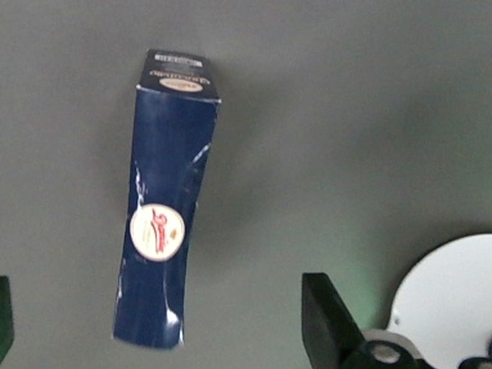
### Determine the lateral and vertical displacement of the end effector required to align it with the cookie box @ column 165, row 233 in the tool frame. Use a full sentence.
The alignment correction needed for the cookie box @ column 165, row 233 in the gripper's frame is 0.1 cm to the right and 2.3 cm down.

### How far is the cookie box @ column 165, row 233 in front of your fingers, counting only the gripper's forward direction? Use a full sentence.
Along where the gripper points, the separation between its tips and the cookie box @ column 165, row 233 is 8.9 cm.

